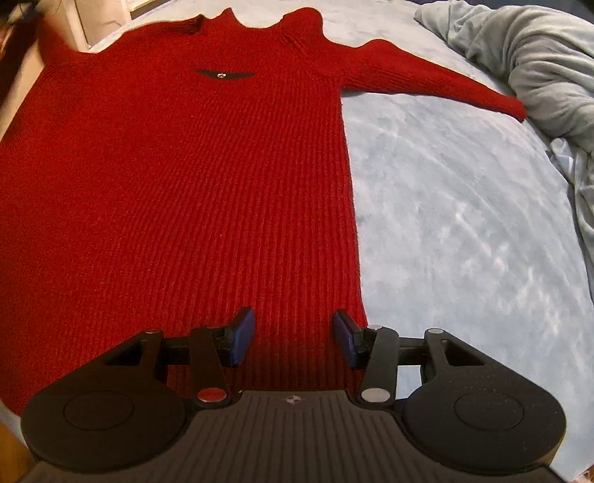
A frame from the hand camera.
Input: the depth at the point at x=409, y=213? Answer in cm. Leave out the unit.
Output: 22.6
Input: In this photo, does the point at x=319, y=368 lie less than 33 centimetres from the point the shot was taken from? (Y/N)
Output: Y.
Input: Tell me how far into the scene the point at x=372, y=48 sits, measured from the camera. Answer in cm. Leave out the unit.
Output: 32.9
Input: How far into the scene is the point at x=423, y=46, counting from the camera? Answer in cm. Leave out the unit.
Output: 45.4
